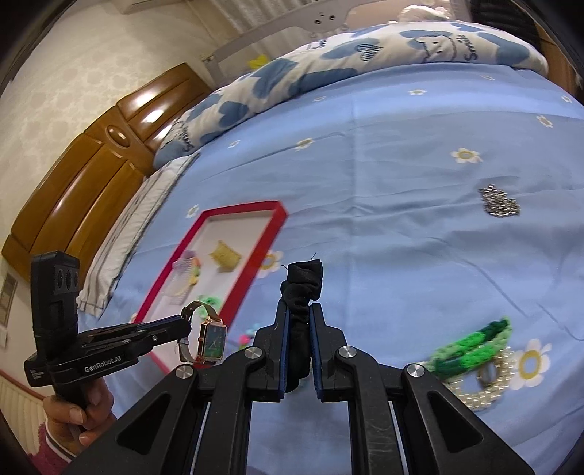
Q1. please estimate depth for point column 169, row 237
A1. That's 0.506 m.

Q2. please estimate depth for point column 105, row 296
A2. That's 0.491 m.

Q3. please estimate depth for point column 162, row 156
A3. That's 0.893 m.

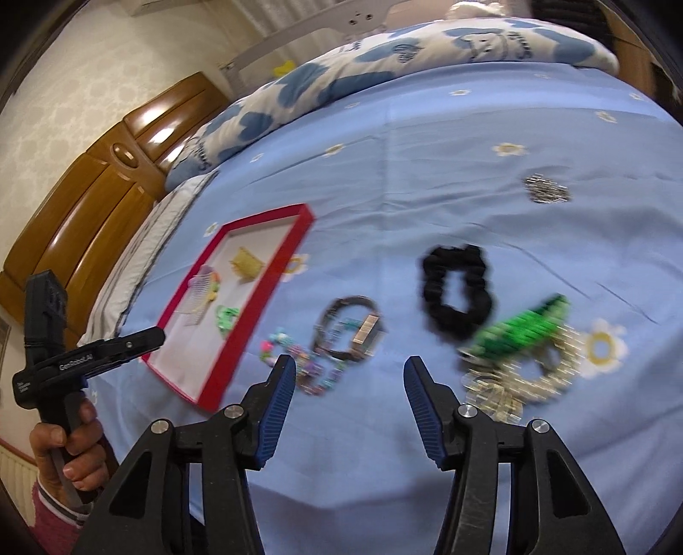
Q4. please estimate depth for point column 432, row 398
A4. That's 0.084 m.

Q5. please estimate depth for point column 226, row 203
A5. That's 0.576 m.

Q6. please estimate depth for point column 152, row 190
A6. That's 0.926 m.

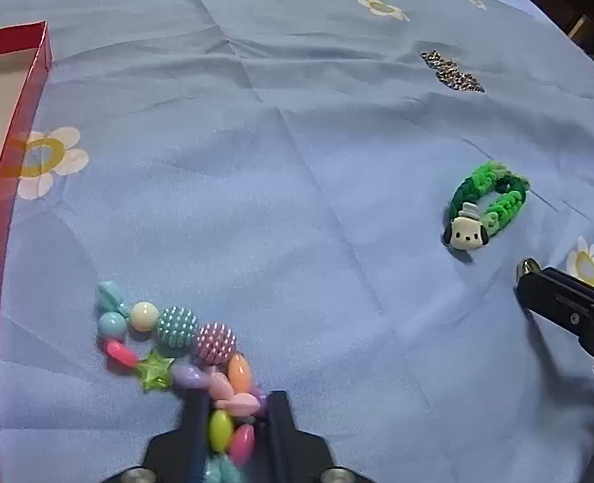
Q7. please estimate depth for point column 228, row 474
A7. That's 0.101 m.

Q8. please estimate depth for point column 278, row 102
A8. That's 0.206 m.

Q9. please estimate depth for point column 563, row 178
A9. That's 0.274 m.

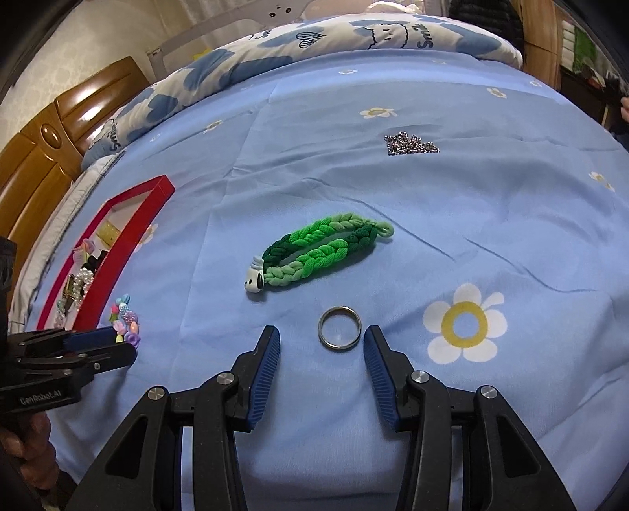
Q10. please estimate depth for point column 381, row 193
A10. That's 0.175 m.

Q11. please estimate depth for point column 129, row 297
A11. That's 0.179 m.

Q12. please estimate depth for point column 380, row 390
A12. That's 0.084 m.

